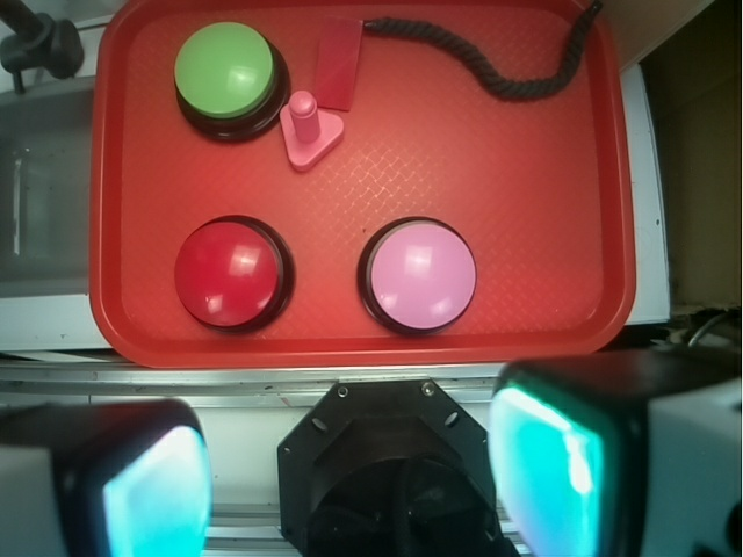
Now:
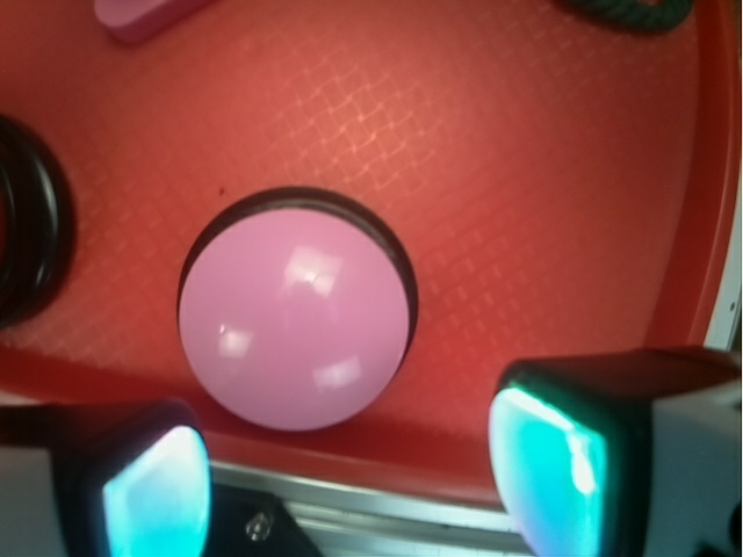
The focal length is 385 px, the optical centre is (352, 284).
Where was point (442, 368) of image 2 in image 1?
[495, 293]
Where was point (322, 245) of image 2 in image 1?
[428, 237]
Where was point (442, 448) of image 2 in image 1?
[509, 337]
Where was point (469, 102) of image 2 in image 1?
[470, 159]
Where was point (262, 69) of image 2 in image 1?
[369, 169]
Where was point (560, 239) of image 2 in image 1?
[536, 212]
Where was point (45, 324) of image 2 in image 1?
[285, 319]
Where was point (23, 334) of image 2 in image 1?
[273, 328]
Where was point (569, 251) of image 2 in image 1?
[543, 217]
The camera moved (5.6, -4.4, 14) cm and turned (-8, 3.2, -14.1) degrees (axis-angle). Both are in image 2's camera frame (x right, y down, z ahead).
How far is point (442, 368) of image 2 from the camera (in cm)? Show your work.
In image 1: (495, 293)
Lens distortion: small
With the camera's turn undone = (495, 293) rotated by (8, -3.2, 14.1) degrees = (471, 271)
Shift in y = 271 - 368 = -97 px
Pixels from centre = 271 - 284 = -13 px
Depth = (focal length × move down - pixels from centre × move ahead) / shift = (385 × (-4.4) - (-13) × 14) / (-97) = (-1694 - (-182)) / (-97) = -1512 / (-97) = 15.6 cm
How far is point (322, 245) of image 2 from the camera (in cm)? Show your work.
In image 1: (428, 237)
Lens distortion: small
With the camera's turn undone = (428, 237) rotated by (8, -3.2, 14.1) degrees = (423, 200)
Shift in x = 423 - 322 = 101 px
Pixels from centre = 423 - 352 = 71 px
Depth = (focal length × move right - pixels from centre × move ahead) / shift = (385 × 5.6 - 71 × 14) / 101 = (2156 - 994) / 101 = 1162 / 101 = 11.5 cm
